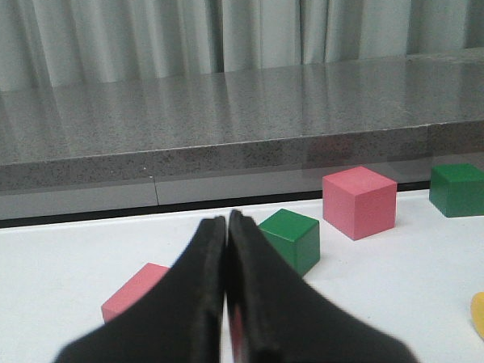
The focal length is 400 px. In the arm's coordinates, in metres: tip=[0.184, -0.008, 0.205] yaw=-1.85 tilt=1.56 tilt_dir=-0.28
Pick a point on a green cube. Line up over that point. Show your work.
Green cube: pixel (291, 231)
Going straight down, the gripper lands: below the picture
Error right in the picture ≈ 0.065 m
Error up in the picture ≈ 0.249 m
Picture right, in the arm's axes = (cos(yaw), sin(yaw)) = (cos(-1.85), sin(-1.85)) = (-0.276, -0.961)
Picture up, in the arm's axes = (-sin(yaw), cos(yaw)) = (0.961, -0.276)
Move = error right · picture right + error up · picture up = 0.065 · (-0.276, -0.961) + 0.249 · (0.961, -0.276) = (0.221, -0.131) m
New position = tip + move = (0.184, -0.008) + (0.221, -0.131) = (0.405, -0.139) m
Length of the move = √(0.221² + (-0.131)²) = 0.257 m
Already lined up (within 0.02 m)? 0.257 ≥ 0.02, so no
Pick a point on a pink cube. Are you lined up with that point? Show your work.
Pink cube: pixel (359, 196)
Going straight down, the gripper lands: below the picture
Error right in the picture ≈ 0.149 m
Error up in the picture ≈ 0.298 m
Picture right, in the arm's axes = (cos(yaw), sin(yaw)) = (cos(-1.85), sin(-1.85)) = (-0.276, -0.961)
Picture up, in the arm's axes = (-sin(yaw), cos(yaw)) = (0.961, -0.276)
Move = error right · picture right + error up · picture up = 0.149 · (-0.276, -0.961) + 0.298 · (0.961, -0.276) = (0.245, -0.225) m
New position = tip + move = (0.184, -0.008) + (0.245, -0.225) = (0.429, -0.233) m
Length of the move = √(0.245² + (-0.225)²) = 0.333 m
Lined up (within 0.02 m)? 0.333 ≥ 0.02, so no
